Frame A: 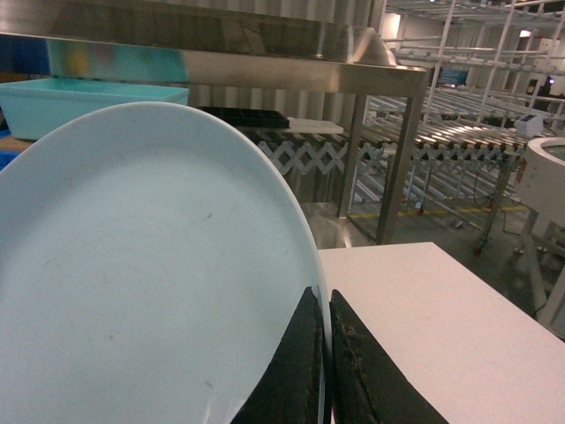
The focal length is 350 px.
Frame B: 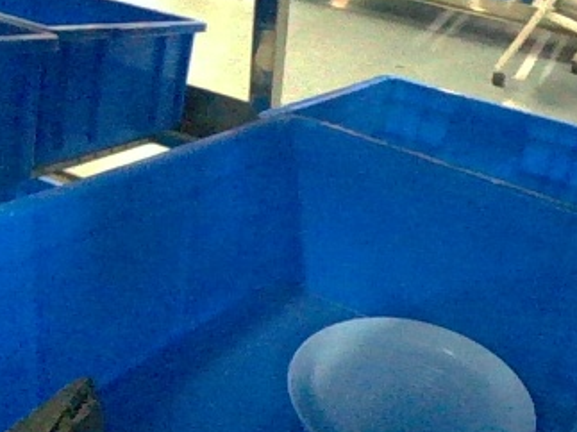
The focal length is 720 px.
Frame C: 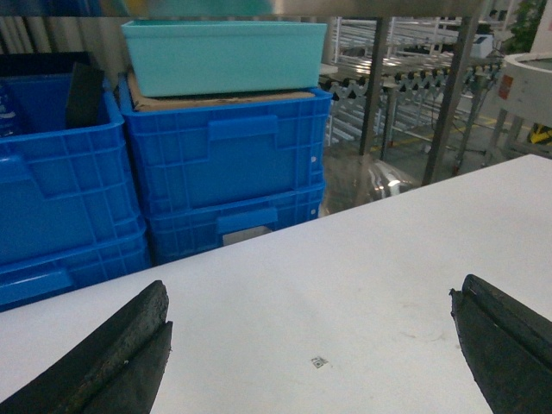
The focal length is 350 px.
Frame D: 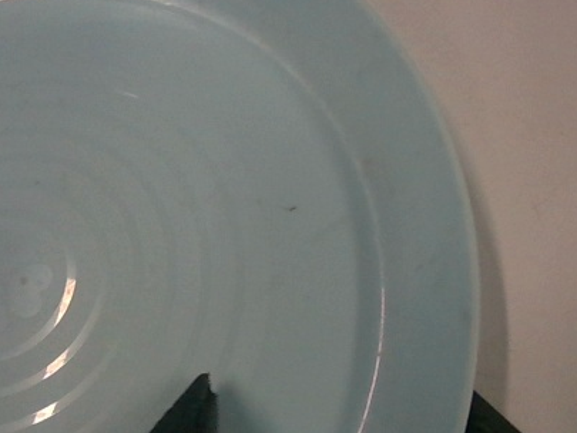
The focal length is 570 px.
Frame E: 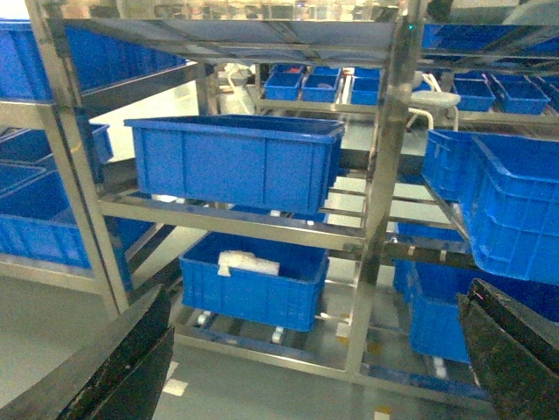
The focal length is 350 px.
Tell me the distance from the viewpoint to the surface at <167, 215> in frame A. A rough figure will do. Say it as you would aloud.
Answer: Fourteen centimetres.
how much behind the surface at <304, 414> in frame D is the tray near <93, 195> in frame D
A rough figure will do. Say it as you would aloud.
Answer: Two centimetres.
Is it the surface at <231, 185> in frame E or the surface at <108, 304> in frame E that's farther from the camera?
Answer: The surface at <108, 304> in frame E.
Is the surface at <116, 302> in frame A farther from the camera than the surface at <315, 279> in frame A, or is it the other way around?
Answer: The surface at <116, 302> in frame A.
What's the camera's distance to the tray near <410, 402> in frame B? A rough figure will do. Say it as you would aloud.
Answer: Fifty-three centimetres.
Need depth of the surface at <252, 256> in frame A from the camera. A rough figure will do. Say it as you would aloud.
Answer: Twelve centimetres.
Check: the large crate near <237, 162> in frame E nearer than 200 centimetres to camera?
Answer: Yes.
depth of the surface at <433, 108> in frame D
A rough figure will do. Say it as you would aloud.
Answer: Eleven centimetres.
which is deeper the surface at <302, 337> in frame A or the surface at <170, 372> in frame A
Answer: The surface at <170, 372> in frame A.
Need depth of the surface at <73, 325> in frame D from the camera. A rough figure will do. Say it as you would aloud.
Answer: Eleven centimetres.
